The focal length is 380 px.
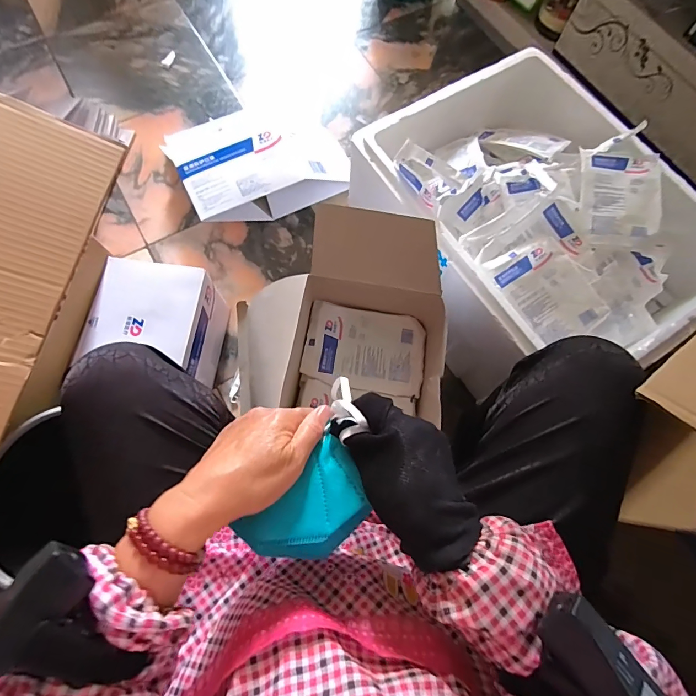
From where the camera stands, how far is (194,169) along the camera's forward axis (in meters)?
0.87

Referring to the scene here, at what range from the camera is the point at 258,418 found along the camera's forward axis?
327 mm

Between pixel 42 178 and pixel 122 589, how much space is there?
41.6 cm

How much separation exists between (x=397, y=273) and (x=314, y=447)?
29.6 centimetres

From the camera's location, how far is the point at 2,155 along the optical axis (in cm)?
39.7

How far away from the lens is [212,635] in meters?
0.34

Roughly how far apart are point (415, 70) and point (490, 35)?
284 millimetres

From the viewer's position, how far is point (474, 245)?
2.118ft

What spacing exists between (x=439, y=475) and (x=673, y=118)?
1.03 m

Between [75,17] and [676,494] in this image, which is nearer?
[676,494]

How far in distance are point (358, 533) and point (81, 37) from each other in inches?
59.99

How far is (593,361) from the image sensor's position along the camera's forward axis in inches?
15.86

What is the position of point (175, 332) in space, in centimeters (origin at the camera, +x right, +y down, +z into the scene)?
(-31.0, -2.7, 69.2)

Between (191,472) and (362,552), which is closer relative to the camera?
(191,472)

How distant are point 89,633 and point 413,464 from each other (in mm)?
222

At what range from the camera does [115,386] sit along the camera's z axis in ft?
1.26

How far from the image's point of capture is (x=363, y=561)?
0.36 meters

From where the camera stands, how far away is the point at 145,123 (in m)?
1.03

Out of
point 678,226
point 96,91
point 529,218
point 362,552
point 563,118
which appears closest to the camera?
point 362,552

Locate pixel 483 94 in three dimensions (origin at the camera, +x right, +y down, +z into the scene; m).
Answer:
(0.268, -0.500, 0.757)

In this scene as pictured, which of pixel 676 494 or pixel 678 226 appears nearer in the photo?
pixel 676 494

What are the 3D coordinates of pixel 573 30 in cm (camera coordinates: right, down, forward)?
(54.0, -76.2, 92.1)

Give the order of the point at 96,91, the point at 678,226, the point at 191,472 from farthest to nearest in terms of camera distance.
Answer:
1. the point at 96,91
2. the point at 678,226
3. the point at 191,472
